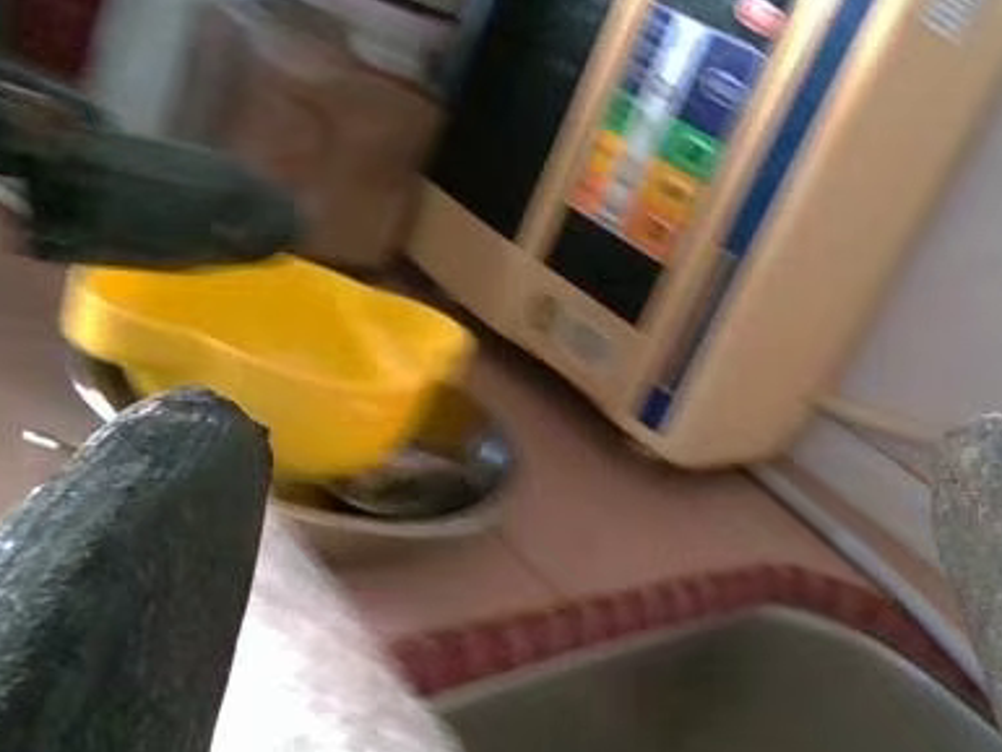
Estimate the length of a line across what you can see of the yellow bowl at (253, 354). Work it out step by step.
Actual size: about 11.8 cm
Opposite edges: (68, 287), (420, 416)
Size in pixels = sqrt((420 - 68)^2 + (416 - 287)^2) = 375 px
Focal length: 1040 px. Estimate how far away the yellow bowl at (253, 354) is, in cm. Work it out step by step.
Distance = focal length * actual size / size in pixels = 1040 * 11.8 / 375 = 32.7 cm
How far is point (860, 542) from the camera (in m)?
0.52
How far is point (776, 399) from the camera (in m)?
0.51
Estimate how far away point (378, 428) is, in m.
0.35
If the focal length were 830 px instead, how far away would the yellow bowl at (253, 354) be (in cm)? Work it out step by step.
Distance = focal length * actual size / size in pixels = 830 * 11.8 / 375 = 26.1 cm
